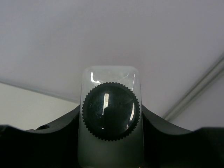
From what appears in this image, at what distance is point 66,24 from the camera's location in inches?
15.28

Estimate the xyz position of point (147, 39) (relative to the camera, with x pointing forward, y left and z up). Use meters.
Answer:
(0.409, -0.103, 0.135)

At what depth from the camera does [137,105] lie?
3.57 inches

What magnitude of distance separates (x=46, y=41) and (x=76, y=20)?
0.411 ft

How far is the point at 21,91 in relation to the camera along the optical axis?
0.596 meters

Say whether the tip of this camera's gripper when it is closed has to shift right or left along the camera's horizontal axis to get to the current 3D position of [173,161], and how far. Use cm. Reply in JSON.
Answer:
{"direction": "right", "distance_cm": 2.5}

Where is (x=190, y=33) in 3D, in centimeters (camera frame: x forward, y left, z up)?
(38.6, -22.1, 14.7)

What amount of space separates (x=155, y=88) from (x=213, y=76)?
20.4 centimetres

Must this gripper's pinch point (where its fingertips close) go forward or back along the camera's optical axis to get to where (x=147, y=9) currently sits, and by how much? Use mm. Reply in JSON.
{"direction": "forward", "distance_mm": 201}

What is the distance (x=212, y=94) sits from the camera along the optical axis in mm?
398

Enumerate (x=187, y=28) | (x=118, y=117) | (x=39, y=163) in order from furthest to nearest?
1. (x=187, y=28)
2. (x=118, y=117)
3. (x=39, y=163)

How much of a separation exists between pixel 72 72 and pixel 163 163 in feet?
1.631

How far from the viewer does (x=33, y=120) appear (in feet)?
1.710

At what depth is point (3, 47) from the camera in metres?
0.453

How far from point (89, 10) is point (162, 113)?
532 millimetres

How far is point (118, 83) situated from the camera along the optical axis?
94 millimetres

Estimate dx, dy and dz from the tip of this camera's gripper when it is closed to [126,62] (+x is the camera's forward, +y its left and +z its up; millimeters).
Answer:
(322, -46, 94)

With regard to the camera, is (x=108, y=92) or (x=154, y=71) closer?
(x=108, y=92)

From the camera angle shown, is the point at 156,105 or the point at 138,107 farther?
the point at 156,105

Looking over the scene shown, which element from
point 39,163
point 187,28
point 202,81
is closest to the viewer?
point 39,163

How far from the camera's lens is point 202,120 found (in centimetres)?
42.7

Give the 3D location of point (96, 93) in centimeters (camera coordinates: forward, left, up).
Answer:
(9.0, 1.1, -0.6)

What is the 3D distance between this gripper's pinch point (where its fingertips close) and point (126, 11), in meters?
0.297

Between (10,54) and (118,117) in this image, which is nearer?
(118,117)

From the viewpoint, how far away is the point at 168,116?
1.990ft

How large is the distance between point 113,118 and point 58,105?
22.23 inches

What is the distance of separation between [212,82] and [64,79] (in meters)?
0.510
